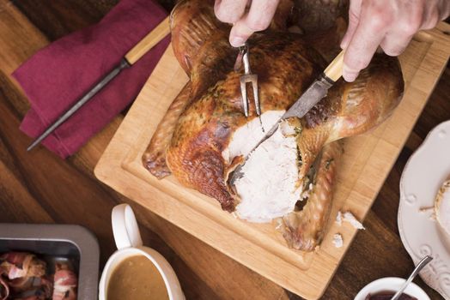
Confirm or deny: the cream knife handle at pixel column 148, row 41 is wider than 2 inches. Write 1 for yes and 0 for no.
0
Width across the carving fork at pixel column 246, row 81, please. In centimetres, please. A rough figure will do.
The true width of the carving fork at pixel column 246, row 81 is 2 centimetres.
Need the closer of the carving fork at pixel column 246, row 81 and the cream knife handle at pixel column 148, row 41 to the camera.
Of the carving fork at pixel column 246, row 81 and the cream knife handle at pixel column 148, row 41, the lower depth value goes to the carving fork.
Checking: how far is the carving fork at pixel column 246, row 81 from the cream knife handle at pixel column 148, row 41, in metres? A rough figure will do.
The straight-line distance between the carving fork at pixel column 246, row 81 and the cream knife handle at pixel column 148, row 41 is 0.35 metres.
